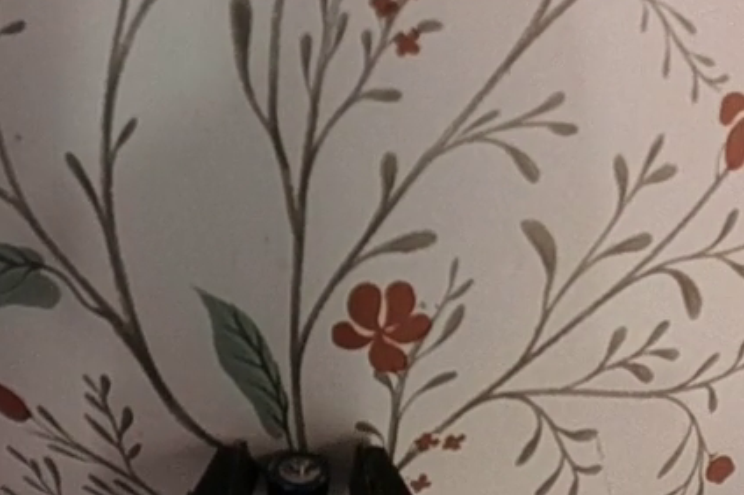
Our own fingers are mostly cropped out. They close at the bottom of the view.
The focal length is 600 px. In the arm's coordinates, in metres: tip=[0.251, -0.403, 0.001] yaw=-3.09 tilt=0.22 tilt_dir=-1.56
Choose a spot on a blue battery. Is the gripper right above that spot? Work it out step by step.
Blue battery: at (295, 476)
Where the gripper would land: (302, 475)
Gap right in the picture ≈ -0.001 m
Gap up in the picture ≈ 0.001 m
Picture right, in the arm's axes = (cos(yaw), sin(yaw)) = (cos(-3.09), sin(-3.09)) = (-0.999, -0.052)
Picture up, in the arm's axes = (-sin(yaw), cos(yaw)) = (0.052, -0.999)
Move = gap right × picture right + gap up × picture up = -0.001 × (-0.999, -0.052) + 0.001 × (0.052, -0.999) = (0.001, -0.001) m
New position = tip + move = (0.251, -0.403) + (0.001, -0.001) = (0.252, -0.404) m
Length of the move = √(0.001² + (-0.001)²) = 0.001 m
Lined up (within 0.02 m)? 0.001 < 0.02, so yes
